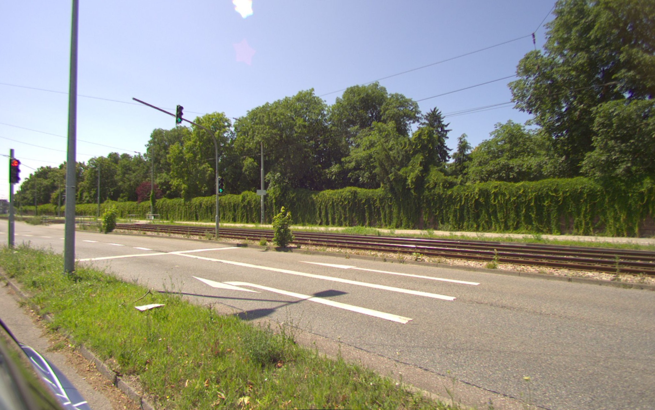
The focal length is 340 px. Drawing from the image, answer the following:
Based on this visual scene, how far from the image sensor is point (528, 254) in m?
10.9

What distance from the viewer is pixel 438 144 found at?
24242 mm

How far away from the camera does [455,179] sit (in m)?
22.0

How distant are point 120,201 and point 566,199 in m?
78.8

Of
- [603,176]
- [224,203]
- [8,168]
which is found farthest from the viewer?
[224,203]

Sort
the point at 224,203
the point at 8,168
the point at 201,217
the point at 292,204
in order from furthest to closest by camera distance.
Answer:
the point at 201,217 > the point at 224,203 > the point at 292,204 > the point at 8,168

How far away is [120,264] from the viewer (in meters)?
9.85

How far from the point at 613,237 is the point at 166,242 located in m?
21.9

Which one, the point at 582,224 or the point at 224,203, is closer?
the point at 582,224

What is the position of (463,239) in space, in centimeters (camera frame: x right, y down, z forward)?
(670, 165, 1617)

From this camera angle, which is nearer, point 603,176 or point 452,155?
point 603,176

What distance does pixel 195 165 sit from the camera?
47.2m

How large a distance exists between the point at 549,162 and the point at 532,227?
5129 mm

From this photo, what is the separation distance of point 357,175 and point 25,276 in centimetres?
2465

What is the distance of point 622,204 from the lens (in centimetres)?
1649

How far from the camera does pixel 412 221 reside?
23501 millimetres

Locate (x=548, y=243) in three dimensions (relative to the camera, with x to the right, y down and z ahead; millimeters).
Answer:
(9242, 1584, 13900)

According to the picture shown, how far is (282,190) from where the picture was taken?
31.7 metres

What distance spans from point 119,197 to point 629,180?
86456 millimetres

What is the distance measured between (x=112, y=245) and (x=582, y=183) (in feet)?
76.4

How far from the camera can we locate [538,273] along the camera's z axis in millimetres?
7833

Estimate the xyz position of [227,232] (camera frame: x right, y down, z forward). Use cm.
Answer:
(-692, 200, 2474)
